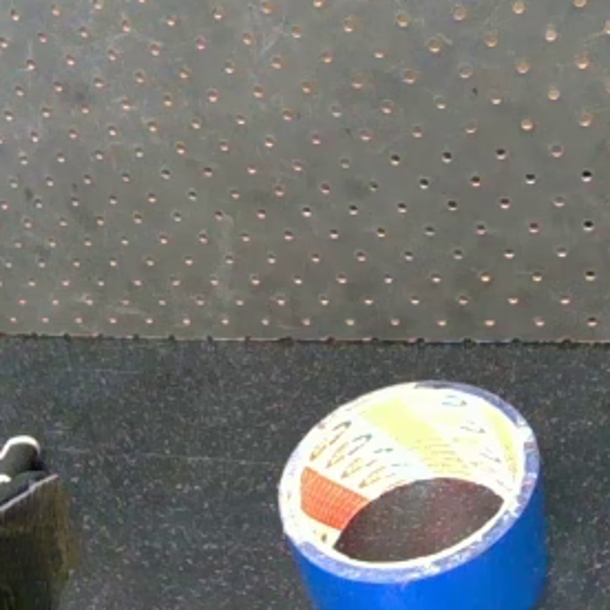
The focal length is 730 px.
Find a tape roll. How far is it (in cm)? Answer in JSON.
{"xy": [423, 564], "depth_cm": 21.6}
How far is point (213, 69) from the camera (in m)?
0.360
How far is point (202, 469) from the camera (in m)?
0.340
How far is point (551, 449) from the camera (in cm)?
31.5
